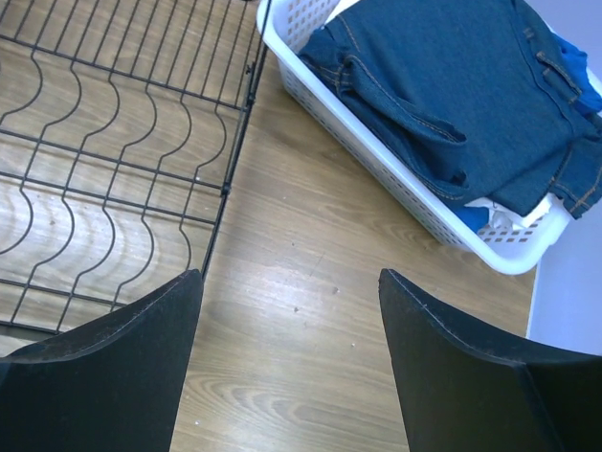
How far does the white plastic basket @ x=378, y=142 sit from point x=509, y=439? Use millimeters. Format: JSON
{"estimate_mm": 292}
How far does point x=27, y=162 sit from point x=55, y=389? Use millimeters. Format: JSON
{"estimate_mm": 379}
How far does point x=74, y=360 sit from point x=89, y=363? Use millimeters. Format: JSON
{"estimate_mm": 5}
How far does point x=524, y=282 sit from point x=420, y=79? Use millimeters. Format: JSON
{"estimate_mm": 288}
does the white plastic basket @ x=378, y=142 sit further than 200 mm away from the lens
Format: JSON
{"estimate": true}
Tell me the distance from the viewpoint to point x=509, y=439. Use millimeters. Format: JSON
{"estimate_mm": 60}
